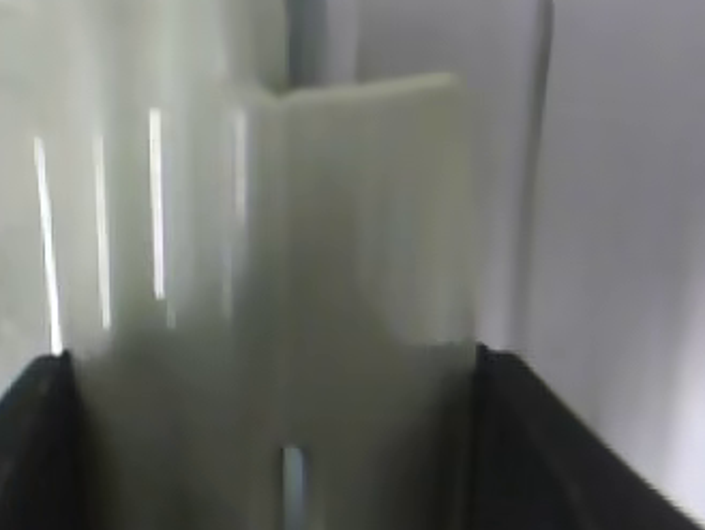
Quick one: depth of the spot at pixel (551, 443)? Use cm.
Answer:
The depth is 9.7 centimeters.
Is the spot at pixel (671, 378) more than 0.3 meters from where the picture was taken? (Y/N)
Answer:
N.
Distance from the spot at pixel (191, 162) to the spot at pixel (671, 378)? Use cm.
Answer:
Somewhere around 8.0 centimeters.
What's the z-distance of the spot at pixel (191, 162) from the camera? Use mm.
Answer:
The camera is 93 millimeters from the spot at pixel (191, 162).
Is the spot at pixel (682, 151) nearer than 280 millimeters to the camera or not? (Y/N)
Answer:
Y.
